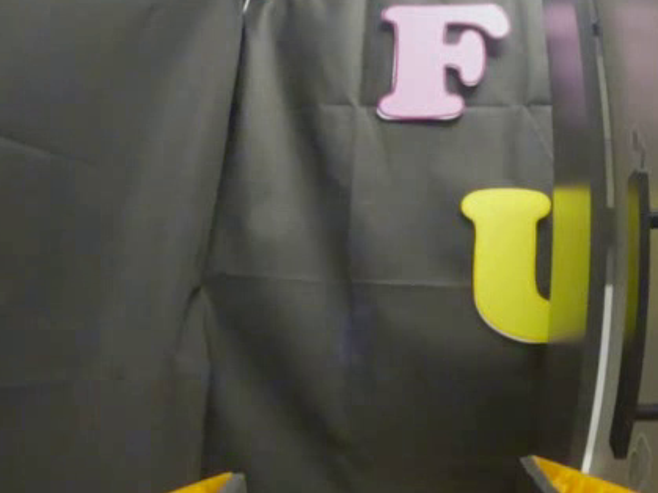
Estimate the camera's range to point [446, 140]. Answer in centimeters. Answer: 118.7 centimeters
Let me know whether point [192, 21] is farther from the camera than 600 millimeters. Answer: Yep
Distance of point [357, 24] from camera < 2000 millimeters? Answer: Yep
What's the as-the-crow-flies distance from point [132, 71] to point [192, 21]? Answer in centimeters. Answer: 31.0 centimeters
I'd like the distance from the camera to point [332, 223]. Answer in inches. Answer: 48.0 inches
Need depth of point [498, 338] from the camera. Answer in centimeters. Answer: 105.4 centimeters
